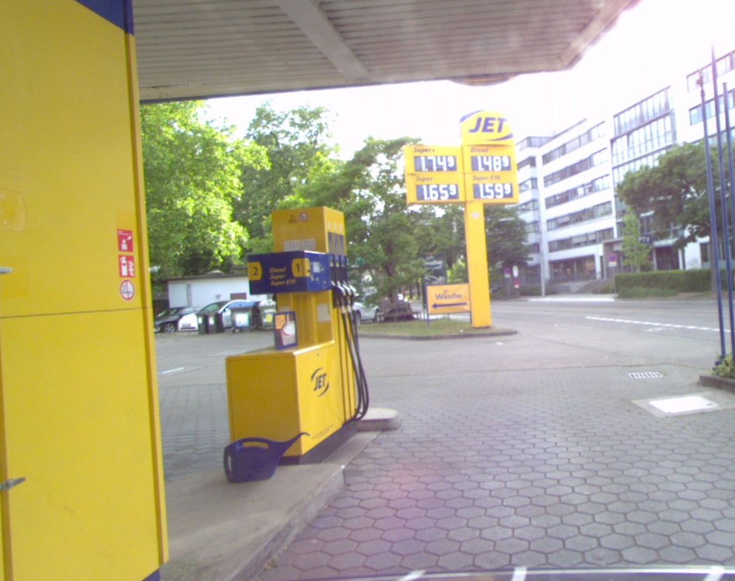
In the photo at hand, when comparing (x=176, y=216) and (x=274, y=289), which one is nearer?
(x=274, y=289)

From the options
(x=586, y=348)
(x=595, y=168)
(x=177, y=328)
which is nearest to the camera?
(x=586, y=348)

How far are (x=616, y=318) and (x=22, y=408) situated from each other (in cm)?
2320

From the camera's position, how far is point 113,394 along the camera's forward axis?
9.66ft

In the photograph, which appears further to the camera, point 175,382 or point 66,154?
point 175,382

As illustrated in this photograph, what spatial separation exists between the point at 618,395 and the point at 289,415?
538 centimetres

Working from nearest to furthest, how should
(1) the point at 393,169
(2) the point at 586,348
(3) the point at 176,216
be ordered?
(2) the point at 586,348 → (1) the point at 393,169 → (3) the point at 176,216

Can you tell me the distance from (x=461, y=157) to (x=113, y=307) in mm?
18684

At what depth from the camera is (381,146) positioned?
27.2 metres

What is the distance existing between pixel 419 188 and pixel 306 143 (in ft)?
138

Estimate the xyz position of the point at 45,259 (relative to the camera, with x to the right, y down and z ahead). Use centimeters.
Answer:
(-118, -12, 267)

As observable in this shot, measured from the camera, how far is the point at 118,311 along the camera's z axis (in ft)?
9.93

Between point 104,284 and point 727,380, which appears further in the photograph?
point 727,380

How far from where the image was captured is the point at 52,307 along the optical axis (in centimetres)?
267

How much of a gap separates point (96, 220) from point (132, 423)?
92 cm

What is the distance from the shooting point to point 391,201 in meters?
26.3

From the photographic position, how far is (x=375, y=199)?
2633 centimetres

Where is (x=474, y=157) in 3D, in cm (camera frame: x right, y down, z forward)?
(397, -473, 2048)

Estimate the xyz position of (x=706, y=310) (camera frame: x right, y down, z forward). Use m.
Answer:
(14.39, 0.93, 22.07)

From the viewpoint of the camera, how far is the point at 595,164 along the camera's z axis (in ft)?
213

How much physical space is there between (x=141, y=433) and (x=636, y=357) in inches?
449

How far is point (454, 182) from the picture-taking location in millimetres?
20418

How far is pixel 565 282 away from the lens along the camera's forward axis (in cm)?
6626
